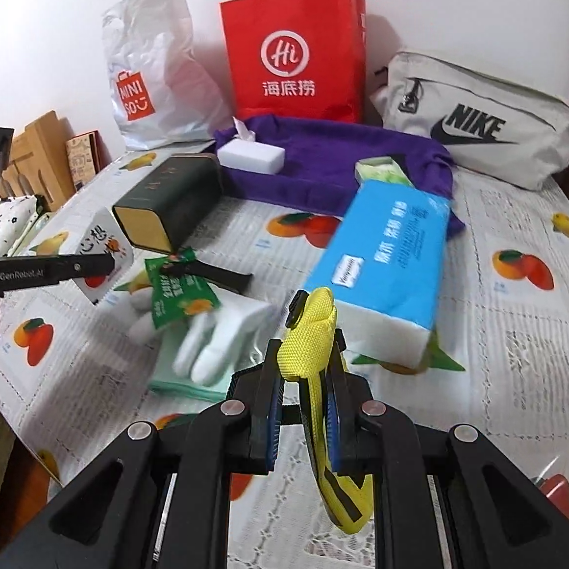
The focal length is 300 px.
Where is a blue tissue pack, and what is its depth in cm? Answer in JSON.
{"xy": [382, 260], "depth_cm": 20.2}
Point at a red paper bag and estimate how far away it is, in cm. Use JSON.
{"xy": [295, 46], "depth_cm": 38.9}
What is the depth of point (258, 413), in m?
0.074
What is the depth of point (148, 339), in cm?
21.2
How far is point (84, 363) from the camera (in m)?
0.214
